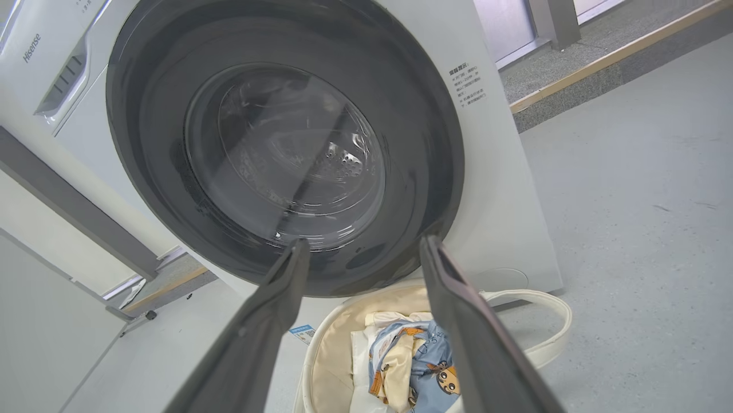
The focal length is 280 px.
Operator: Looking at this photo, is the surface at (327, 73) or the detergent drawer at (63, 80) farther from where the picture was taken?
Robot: detergent drawer at (63, 80)
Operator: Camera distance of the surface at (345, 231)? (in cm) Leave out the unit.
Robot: 48.8
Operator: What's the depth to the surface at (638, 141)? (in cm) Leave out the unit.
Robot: 69.0
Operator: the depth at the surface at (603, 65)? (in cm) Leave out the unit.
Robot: 84.6
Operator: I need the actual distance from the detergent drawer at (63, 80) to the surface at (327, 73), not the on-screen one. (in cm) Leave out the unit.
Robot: 37.9
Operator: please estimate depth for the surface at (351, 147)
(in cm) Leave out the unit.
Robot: 41.4
